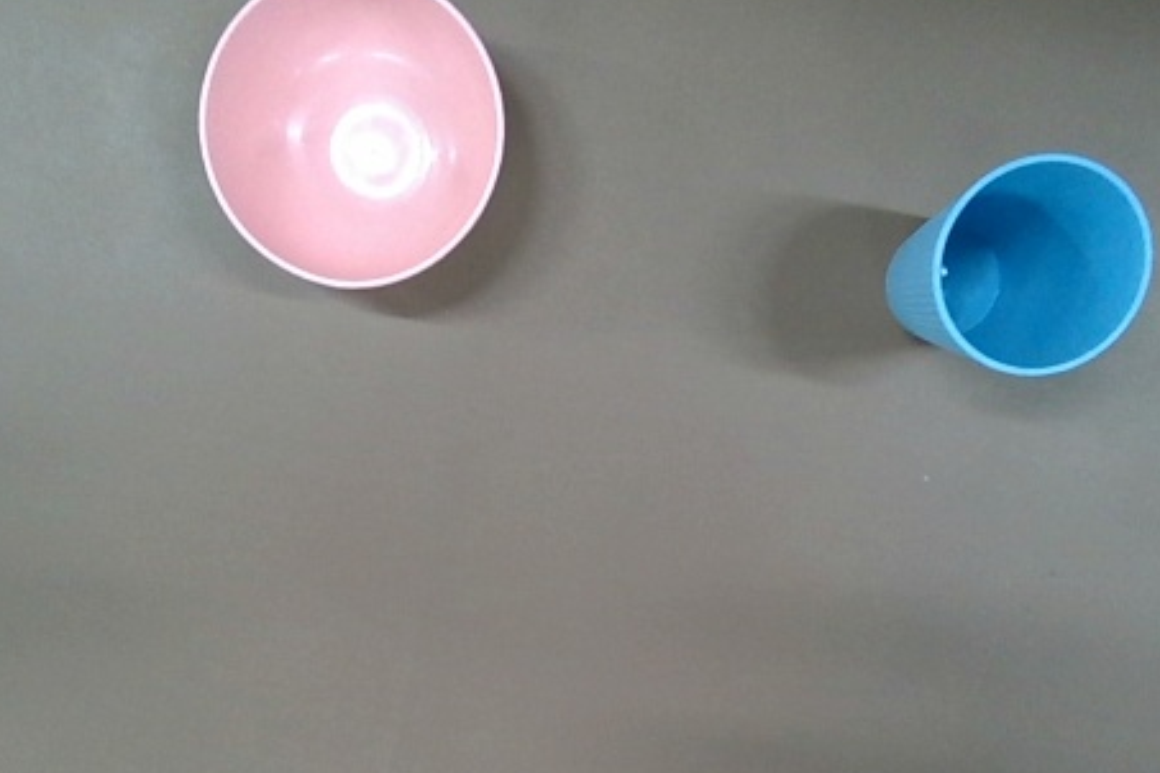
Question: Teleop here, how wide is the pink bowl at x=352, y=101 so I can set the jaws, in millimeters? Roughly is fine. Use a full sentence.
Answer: Measured across, the pink bowl at x=352, y=101 comes to 137 mm.

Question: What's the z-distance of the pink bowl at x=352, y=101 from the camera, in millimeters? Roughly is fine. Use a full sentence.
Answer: The pink bowl at x=352, y=101 sits 478 mm from the camera.

